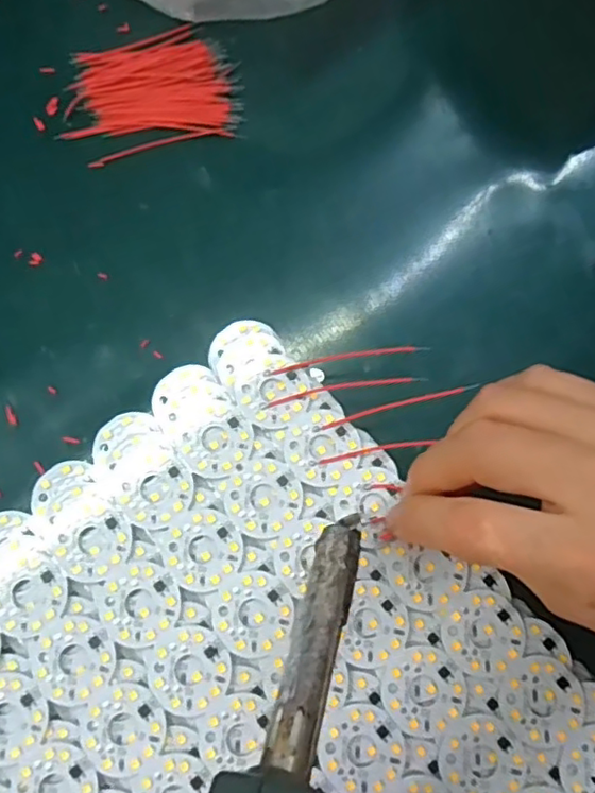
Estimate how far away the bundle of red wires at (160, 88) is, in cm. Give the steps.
Endpoints: (58, 135), (234, 92)
Physical size ≈ 8.6 cm
Size in the image = sqrt((234 - 58)^2 + (135 - 92)^2) = 181 px
Focal length ≈ 650 px
Distance = focal length * physical size / size in the image = 650 * 8.6 / 181 = 30.9 cm
